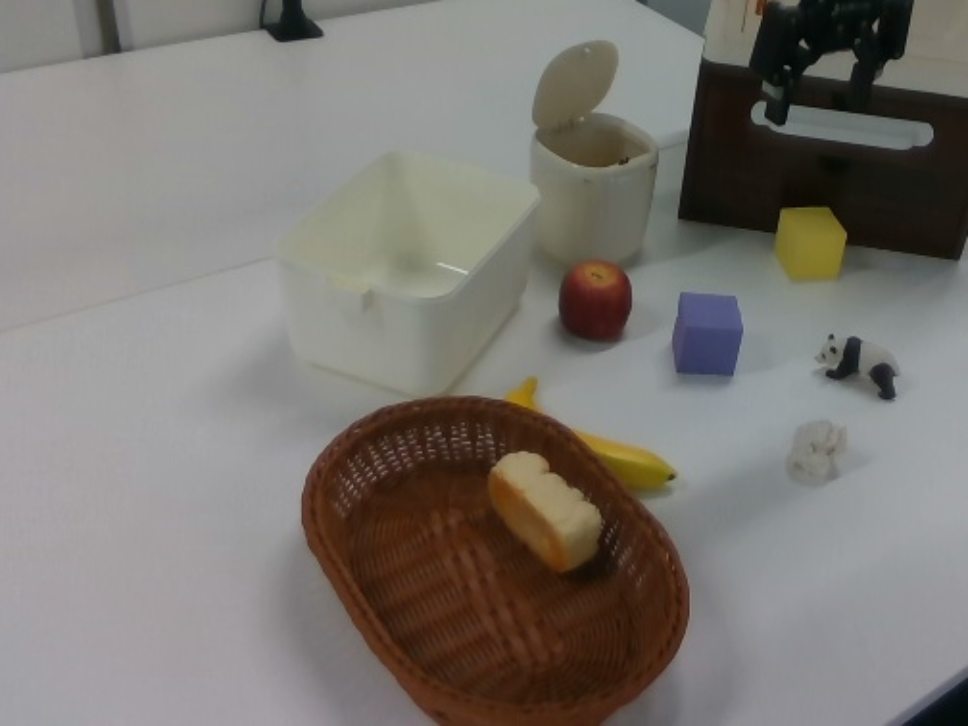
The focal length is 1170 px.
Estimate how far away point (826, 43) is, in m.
0.950
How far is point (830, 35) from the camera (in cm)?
94.6
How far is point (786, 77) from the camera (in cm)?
95.5
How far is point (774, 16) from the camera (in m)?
0.929
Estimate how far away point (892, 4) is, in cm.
98.4
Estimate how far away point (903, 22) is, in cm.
99.1
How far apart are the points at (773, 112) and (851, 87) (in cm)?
9.9
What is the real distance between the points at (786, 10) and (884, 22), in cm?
12.5
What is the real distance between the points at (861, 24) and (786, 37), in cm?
7.1
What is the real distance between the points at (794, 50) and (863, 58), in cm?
8.7
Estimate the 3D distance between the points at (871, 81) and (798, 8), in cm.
11.7
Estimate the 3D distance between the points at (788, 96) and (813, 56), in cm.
4.0
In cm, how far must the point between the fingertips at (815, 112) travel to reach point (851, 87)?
4.6
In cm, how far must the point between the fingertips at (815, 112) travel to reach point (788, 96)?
5.4
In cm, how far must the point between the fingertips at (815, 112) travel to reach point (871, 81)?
5.5
